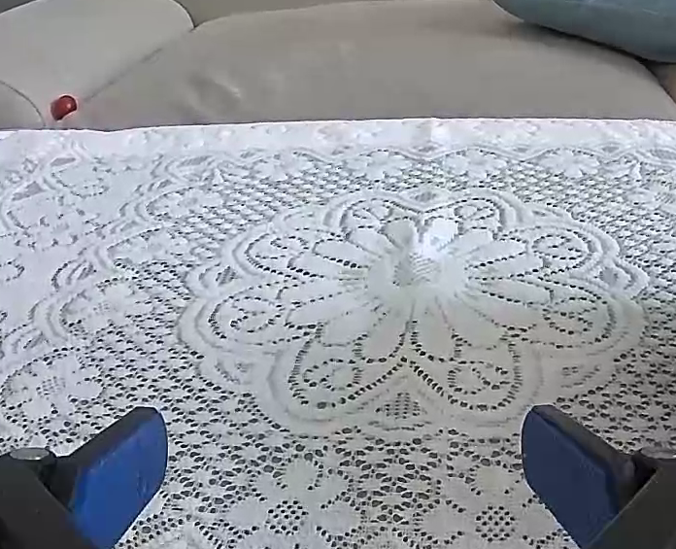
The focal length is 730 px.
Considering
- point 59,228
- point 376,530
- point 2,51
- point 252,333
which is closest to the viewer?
point 376,530

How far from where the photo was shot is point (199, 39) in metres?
1.027

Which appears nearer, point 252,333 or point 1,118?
point 252,333

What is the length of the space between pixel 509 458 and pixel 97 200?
0.396m

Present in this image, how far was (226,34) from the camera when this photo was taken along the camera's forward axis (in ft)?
3.351

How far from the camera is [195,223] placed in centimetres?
49.8

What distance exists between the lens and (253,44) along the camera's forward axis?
947mm

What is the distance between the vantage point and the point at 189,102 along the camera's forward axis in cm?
77.8

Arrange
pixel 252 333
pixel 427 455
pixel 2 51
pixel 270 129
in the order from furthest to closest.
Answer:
1. pixel 2 51
2. pixel 270 129
3. pixel 252 333
4. pixel 427 455

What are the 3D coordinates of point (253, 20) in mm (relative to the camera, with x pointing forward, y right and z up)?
(1117, -136, 408)

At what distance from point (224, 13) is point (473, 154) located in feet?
3.030

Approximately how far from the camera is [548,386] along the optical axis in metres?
0.319

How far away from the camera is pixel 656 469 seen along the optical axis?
0.330 ft

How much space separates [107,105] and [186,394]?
582 mm

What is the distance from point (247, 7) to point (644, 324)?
1.154 metres

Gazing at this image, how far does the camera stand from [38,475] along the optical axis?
0.311 ft

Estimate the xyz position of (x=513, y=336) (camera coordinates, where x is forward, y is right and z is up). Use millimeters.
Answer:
(354, 87, -31)

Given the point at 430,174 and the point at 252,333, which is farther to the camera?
the point at 430,174

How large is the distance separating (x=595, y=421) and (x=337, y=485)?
4.48 inches

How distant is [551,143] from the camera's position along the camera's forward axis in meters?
0.583

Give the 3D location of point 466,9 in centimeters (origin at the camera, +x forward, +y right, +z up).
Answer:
(103.9, 19.6, 40.1)

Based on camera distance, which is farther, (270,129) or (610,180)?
(270,129)

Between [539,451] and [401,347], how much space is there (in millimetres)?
213
